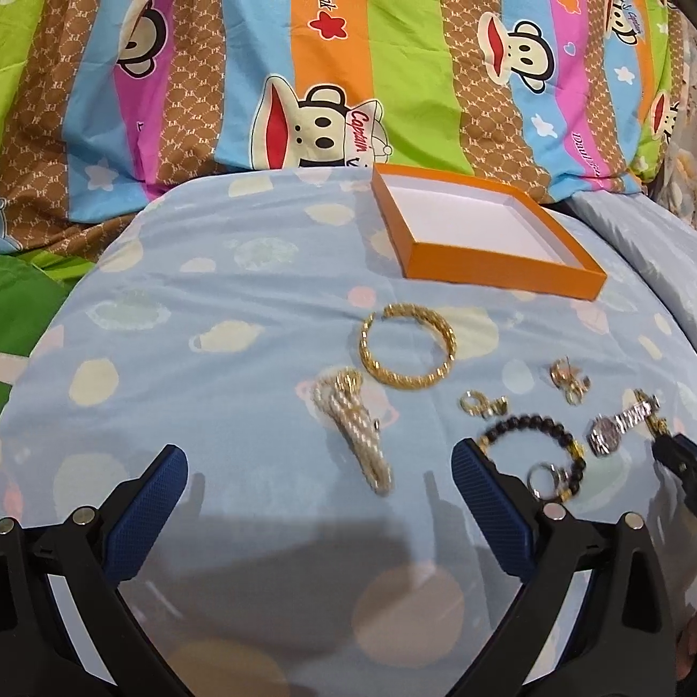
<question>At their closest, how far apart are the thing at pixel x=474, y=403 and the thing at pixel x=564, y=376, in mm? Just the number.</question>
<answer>47</answer>
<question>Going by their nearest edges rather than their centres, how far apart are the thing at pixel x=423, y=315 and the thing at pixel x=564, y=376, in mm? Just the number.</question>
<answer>69</answer>
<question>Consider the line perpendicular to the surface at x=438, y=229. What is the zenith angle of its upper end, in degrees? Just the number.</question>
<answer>1</answer>
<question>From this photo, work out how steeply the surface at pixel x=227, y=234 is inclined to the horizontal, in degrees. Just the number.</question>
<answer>0</answer>
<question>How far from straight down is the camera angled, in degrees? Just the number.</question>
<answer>42</answer>
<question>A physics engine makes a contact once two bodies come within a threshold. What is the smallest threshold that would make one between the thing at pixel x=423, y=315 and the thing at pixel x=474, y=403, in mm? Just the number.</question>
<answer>15</answer>
